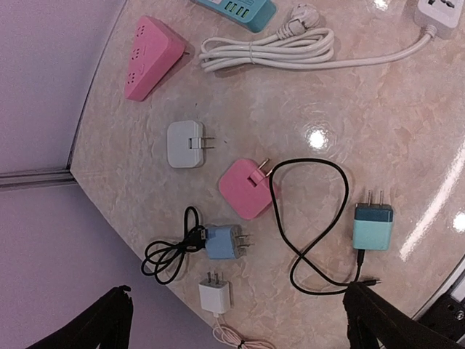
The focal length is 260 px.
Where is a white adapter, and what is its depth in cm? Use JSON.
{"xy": [186, 139], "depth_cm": 34.6}
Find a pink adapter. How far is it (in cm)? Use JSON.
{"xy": [158, 47], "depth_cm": 32.4}
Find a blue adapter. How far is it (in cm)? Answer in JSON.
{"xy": [251, 14], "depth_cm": 27.1}
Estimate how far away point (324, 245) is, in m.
0.279
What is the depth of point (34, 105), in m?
0.425
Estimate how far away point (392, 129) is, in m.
0.234
